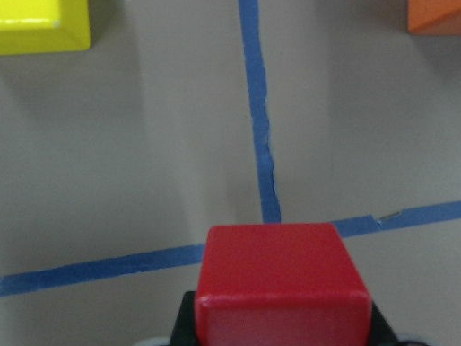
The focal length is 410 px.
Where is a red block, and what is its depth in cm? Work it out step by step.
Position in the image: (284, 300)
Edges: (195, 300), (370, 300)
Size in the image = 370 - 195 = 175 px
Actual size ~ 5.1 cm
Depth = focal length * actual size / size in the image = 410 * 5.1 / 175 = 11.9 cm
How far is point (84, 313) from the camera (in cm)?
20.4
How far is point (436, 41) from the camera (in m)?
0.21
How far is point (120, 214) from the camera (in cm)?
20.2
